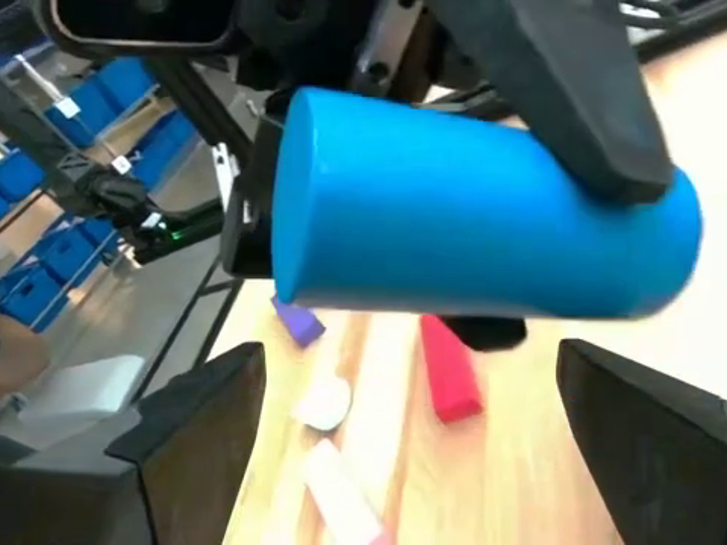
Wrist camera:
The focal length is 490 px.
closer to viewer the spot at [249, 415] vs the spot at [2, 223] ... spot at [249, 415]
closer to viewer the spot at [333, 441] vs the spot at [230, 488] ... spot at [230, 488]
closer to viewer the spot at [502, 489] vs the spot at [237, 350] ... spot at [237, 350]
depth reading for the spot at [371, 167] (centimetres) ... 6
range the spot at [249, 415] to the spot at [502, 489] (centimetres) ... 19
